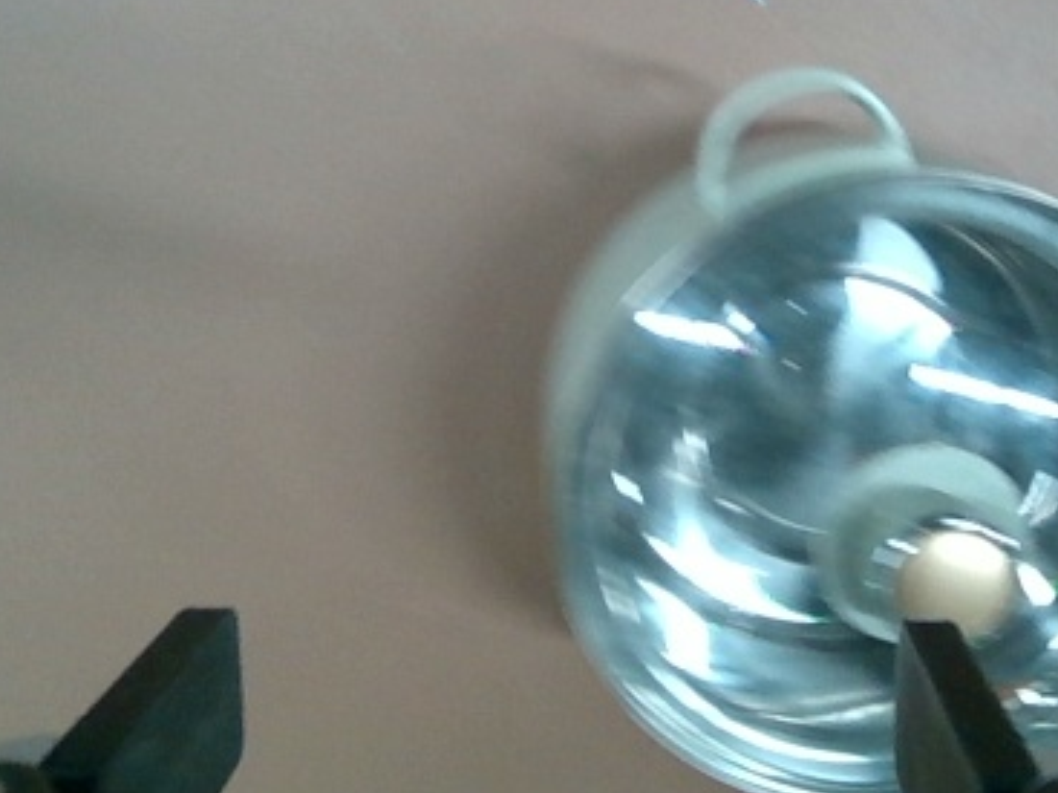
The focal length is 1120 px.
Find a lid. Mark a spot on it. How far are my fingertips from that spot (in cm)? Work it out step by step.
Where the fingertips would meet: at (570, 677), depth: about 16.4 cm
Lid: at (805, 419), depth: about 49.8 cm
Ahead = object depth - fingertip depth = 49.8 - 16.4 = 33.4 cm
Right of the fingertips: about 8.4 cm
Down from the fingertips: about 1.1 cm
Total distance = sqrt(ahead^2 + right^2 + down^2) = sqrt(33.4^2 + 8.4^2 + 1.1^2) = 34.5 cm
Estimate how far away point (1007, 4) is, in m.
0.50
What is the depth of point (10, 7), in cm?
47.3
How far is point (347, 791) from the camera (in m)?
0.55
